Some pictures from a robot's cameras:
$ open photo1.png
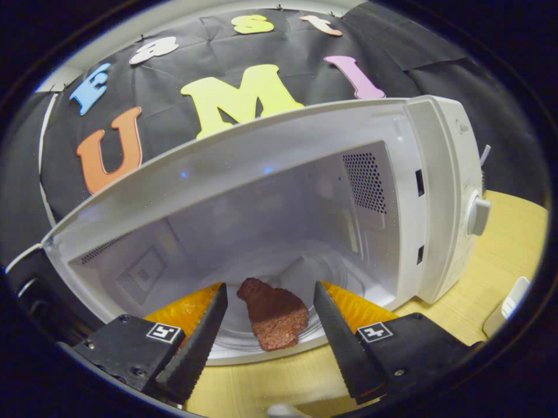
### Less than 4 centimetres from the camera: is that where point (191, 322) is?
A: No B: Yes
A

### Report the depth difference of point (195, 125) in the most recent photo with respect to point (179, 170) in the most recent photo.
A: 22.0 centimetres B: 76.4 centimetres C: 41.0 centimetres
C

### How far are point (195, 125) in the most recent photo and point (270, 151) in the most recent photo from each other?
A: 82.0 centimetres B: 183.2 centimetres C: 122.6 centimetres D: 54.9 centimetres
D

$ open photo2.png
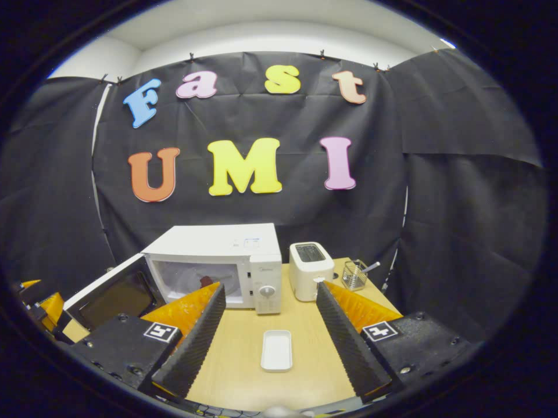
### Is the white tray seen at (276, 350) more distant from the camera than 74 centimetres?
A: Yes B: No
B

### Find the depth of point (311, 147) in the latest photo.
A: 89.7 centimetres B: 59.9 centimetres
A

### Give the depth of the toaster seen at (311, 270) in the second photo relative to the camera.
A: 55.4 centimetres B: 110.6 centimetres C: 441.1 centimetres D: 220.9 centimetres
A

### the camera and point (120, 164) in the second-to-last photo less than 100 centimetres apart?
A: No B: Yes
B

